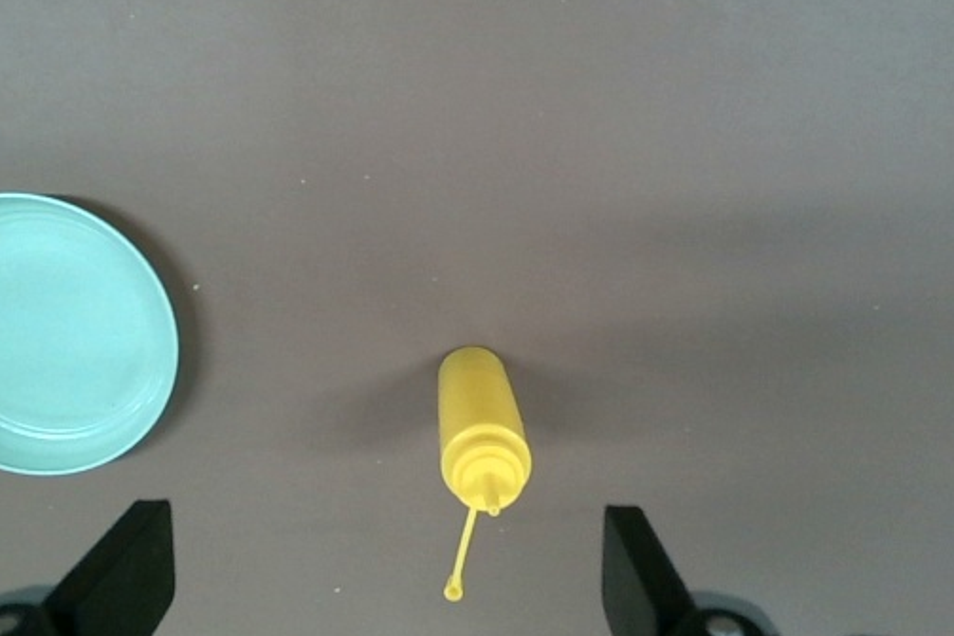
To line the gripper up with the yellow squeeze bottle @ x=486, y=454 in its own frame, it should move 1.4 inches to the right and 2.7 inches down.
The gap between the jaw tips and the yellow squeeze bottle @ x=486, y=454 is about 8.9 inches.
